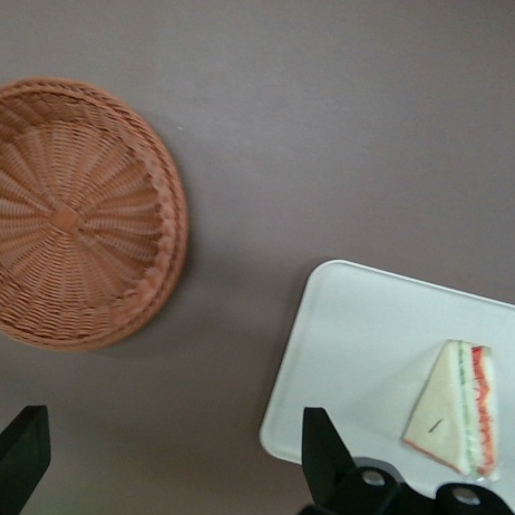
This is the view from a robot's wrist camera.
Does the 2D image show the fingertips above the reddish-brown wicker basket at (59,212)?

no

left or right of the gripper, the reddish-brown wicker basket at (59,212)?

left

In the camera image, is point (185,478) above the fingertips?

no

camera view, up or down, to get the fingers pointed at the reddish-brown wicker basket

up

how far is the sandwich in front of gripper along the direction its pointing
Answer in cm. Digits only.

27.9

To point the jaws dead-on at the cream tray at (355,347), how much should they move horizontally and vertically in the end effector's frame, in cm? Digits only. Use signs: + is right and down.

[+18.4, +9.2]

